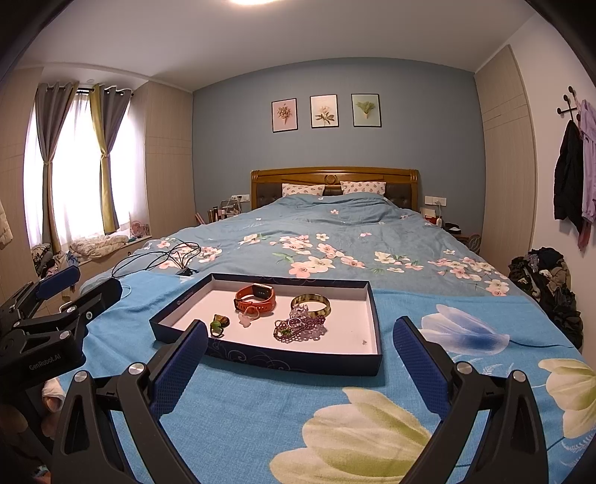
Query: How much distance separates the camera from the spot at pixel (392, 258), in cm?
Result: 86 cm.
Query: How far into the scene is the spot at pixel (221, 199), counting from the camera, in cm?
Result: 274 cm.
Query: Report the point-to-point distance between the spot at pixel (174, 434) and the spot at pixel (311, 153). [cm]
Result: 250 cm.
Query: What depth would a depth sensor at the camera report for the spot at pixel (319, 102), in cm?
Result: 206 cm.
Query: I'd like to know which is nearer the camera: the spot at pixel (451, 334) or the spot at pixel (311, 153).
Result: The spot at pixel (451, 334).
